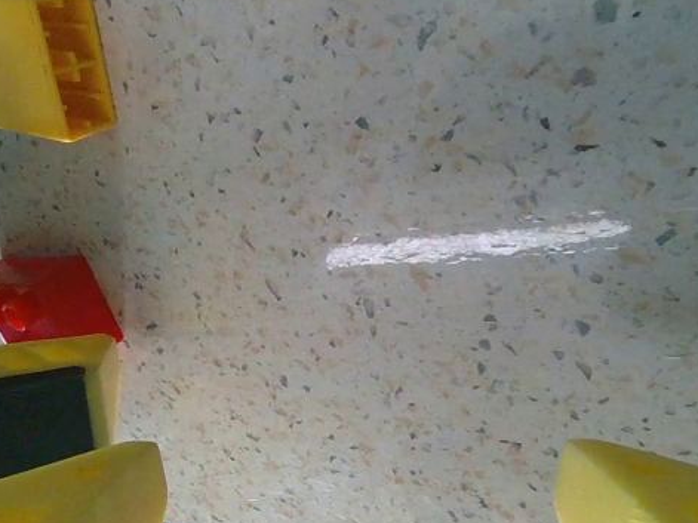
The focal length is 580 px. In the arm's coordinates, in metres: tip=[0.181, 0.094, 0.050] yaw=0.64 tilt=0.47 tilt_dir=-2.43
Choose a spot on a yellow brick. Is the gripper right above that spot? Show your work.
Yellow brick: at (22, 62)
Going straight down, the gripper lands at: (447, 326)
Error right in the image ≈ -0.095 m
Error up in the image ≈ 0.053 m
Image right, in the arm's axes = (cos(yaw), sin(yaw)) = (cos(0.64), sin(0.64)) = (0.802, 0.597)
Image up, in the arm's axes = (-sin(yaw), cos(yaw)) = (-0.597, 0.802)
Move = error right × image right + error up × image up = -0.095 × (0.802, 0.597) + 0.053 × (-0.597, 0.802) = (-0.108, -0.014) m
Goal = tip + move = (0.181, 0.094) + (-0.108, -0.014) = (0.073, 0.080) m
Length of the move = √((-0.108)² + (-0.014)²) = 0.109 m
Lined up (within 0.02 m)? 0.109 ≥ 0.02, so no
